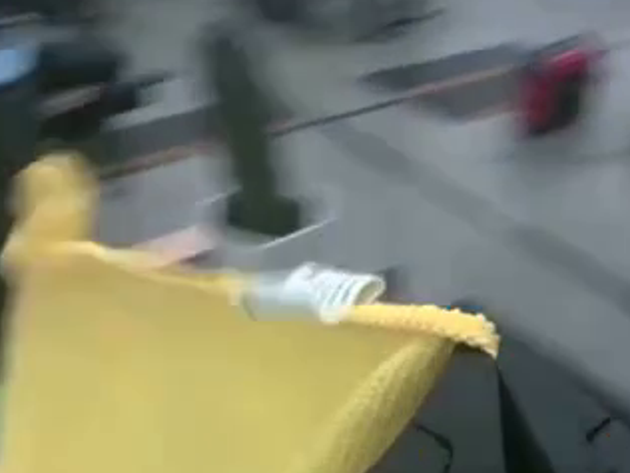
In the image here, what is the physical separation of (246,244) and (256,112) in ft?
0.45

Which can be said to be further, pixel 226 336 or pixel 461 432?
pixel 226 336

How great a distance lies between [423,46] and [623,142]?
6.389 feet

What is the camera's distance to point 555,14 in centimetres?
463.4

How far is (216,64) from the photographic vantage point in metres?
0.65

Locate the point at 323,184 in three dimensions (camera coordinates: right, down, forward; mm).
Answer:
(56, -245, 3124)

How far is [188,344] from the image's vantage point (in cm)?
16.6

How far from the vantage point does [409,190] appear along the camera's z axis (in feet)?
9.88

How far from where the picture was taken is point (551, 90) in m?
3.35

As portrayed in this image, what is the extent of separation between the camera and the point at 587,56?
3.32m

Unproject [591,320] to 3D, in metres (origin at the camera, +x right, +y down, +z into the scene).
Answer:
(0.950, 0.288, 2.103)

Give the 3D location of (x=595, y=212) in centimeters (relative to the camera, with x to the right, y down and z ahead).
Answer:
(124.4, -10.8, 272.3)

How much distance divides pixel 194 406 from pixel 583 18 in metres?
4.99

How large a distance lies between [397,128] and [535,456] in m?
3.68

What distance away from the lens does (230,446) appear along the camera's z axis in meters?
0.15

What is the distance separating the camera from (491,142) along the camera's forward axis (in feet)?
11.22

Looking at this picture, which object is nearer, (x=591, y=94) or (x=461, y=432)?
(x=461, y=432)

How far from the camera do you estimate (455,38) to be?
4.79m

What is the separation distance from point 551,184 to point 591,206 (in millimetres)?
264

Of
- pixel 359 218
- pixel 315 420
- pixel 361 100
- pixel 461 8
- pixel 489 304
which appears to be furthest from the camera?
pixel 461 8

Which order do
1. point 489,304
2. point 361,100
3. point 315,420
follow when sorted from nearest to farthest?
point 315,420 < point 489,304 < point 361,100

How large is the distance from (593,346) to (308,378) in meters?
2.08

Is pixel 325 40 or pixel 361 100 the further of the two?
pixel 325 40
